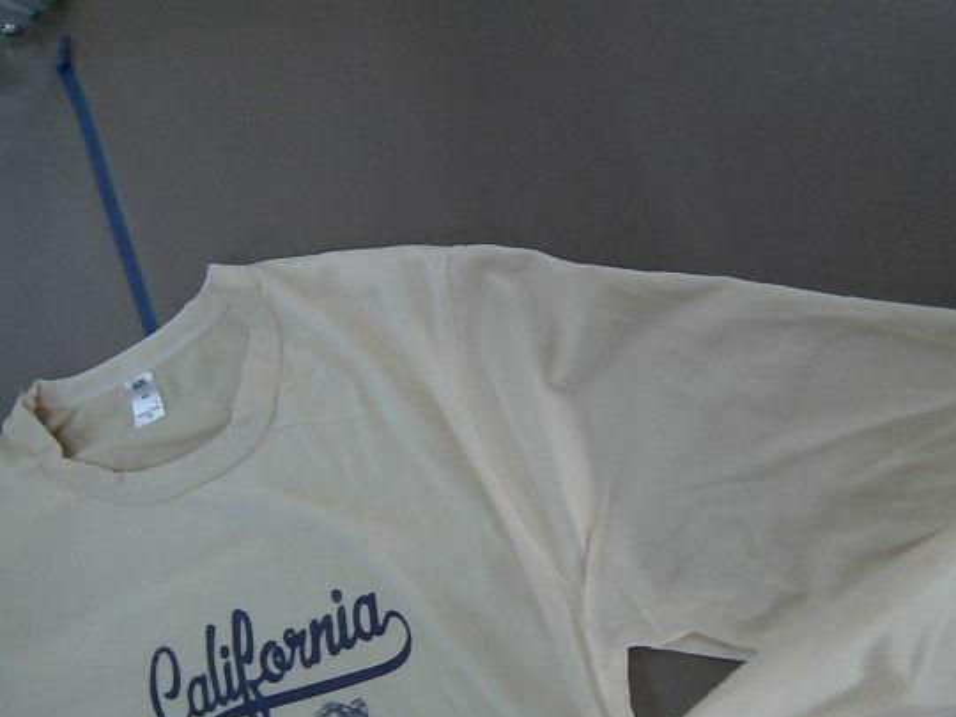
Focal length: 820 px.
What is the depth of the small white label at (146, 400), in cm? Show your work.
Actual size ≈ 2.5 cm
Edges: (140, 375), (151, 422)
Size in pixels = √((151 − 140)² + (422 − 375)²) = 48 px
Depth = focal length × actual size ÷ size in pixels = 820 × 2.5 ÷ 48 = 42.7 cm
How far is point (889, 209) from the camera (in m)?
0.288
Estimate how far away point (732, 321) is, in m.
0.310
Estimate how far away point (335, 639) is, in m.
0.383
